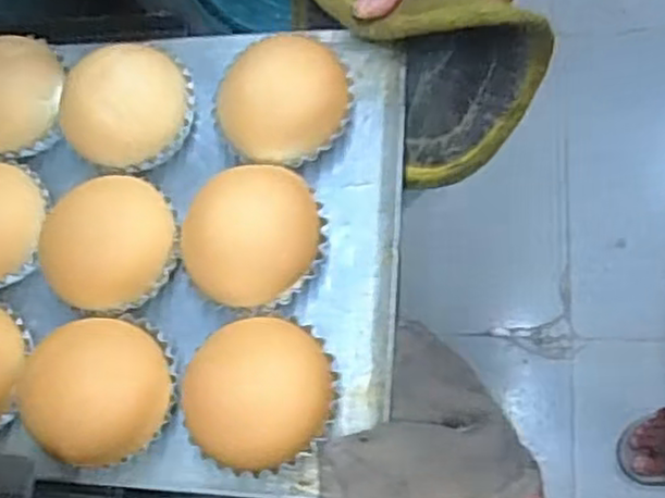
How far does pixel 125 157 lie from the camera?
52.7cm

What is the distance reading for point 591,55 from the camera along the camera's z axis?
1373 mm

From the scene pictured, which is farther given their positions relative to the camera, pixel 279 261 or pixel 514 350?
pixel 514 350

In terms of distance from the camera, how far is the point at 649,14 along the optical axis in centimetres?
133.7

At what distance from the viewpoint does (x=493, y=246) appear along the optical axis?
4.434 feet

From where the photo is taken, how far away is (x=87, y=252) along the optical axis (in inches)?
19.80

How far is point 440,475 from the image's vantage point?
16.17 inches

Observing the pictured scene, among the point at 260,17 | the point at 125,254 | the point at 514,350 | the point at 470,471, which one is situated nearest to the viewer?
the point at 470,471

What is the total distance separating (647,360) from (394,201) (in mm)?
888

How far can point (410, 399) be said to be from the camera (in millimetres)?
452

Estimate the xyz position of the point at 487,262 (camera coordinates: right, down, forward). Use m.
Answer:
(0.274, 0.025, 1.344)

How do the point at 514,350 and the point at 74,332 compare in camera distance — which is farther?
the point at 514,350

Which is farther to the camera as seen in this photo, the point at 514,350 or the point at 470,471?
the point at 514,350

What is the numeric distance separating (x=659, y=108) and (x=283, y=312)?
1.101 meters

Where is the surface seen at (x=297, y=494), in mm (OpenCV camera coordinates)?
(-21, 151, 462)

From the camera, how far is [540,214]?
1360 mm

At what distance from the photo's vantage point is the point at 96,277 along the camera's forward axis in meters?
0.500

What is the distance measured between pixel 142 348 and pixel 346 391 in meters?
0.133

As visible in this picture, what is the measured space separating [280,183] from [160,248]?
0.306ft

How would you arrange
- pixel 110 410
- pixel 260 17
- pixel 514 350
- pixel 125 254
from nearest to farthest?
pixel 110 410 → pixel 125 254 → pixel 260 17 → pixel 514 350

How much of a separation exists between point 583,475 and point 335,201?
86.6 cm

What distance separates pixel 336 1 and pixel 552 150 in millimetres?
940

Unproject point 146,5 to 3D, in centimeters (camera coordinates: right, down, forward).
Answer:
(-13.9, -18.1, 56.5)
